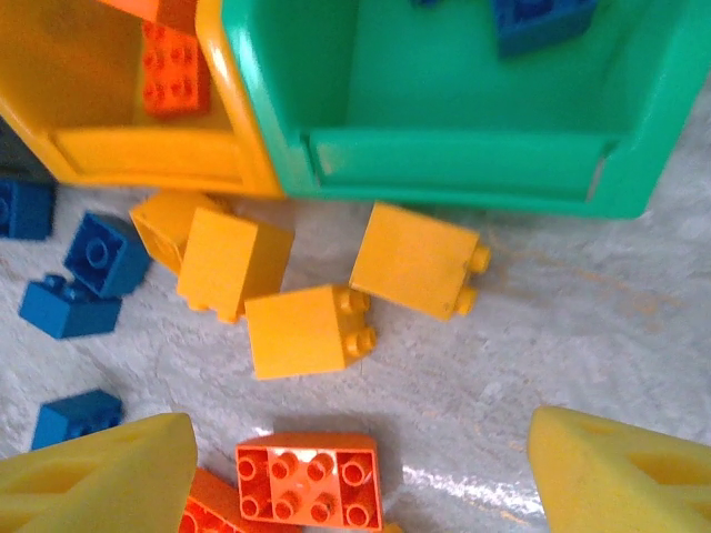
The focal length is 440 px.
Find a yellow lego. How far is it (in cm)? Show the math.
Location: (418, 260)
Endpoints: (363, 244), (469, 279)
Span in pixels = sqrt((469 - 363)^2 + (279 - 244)^2) = 112 px
Real span: about 3.9 cm
Depth = focal length * real span / span in pixels = 440 * 3.9 / 112 = 15.3 cm
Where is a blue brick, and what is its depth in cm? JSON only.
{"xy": [72, 416], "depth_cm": 20.6}
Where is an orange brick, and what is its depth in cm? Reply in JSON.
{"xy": [300, 478], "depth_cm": 17.6}
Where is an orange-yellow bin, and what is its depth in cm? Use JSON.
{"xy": [70, 58], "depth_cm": 19.3}
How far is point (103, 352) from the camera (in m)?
0.238
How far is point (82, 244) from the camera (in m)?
0.218
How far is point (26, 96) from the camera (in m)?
0.178
